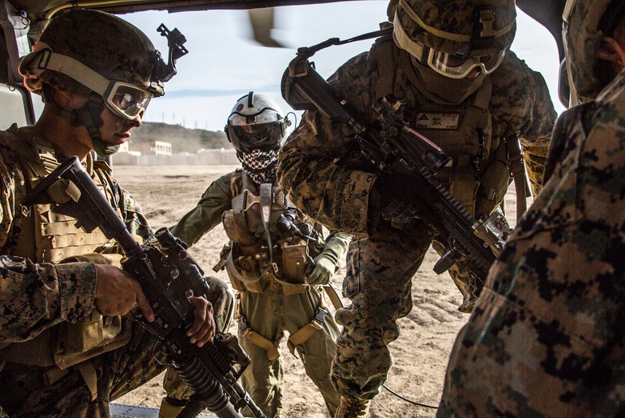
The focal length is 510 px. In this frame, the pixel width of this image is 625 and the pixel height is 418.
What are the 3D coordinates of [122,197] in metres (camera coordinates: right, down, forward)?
(-0.88, -0.05, 2.44)

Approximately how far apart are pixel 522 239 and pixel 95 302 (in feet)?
4.78

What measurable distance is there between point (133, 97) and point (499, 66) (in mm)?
1738

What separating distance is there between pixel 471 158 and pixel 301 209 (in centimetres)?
88

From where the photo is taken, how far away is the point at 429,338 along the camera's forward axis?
18.3ft

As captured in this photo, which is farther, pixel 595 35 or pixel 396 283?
pixel 396 283

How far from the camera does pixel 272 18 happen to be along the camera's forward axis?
123 inches

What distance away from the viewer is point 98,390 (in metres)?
2.00

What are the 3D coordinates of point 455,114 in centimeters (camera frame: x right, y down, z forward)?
(69, -45, 245)

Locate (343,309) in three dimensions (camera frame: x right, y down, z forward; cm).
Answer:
(16, 52, 262)

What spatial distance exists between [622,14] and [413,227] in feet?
5.22

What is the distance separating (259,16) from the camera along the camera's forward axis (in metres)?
3.15

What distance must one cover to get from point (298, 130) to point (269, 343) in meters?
1.65

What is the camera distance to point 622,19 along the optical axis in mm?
999

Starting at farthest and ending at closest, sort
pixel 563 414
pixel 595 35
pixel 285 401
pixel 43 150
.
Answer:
pixel 285 401 → pixel 43 150 → pixel 595 35 → pixel 563 414

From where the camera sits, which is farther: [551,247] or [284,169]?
[284,169]

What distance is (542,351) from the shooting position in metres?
0.78

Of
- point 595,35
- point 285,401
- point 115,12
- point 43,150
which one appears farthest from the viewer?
point 285,401

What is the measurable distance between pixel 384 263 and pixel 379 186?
0.39 metres

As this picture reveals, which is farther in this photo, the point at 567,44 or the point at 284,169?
the point at 284,169

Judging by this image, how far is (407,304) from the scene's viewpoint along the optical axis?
101 inches

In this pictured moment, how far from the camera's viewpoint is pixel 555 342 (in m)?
0.78

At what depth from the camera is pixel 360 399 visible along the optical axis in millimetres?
2495
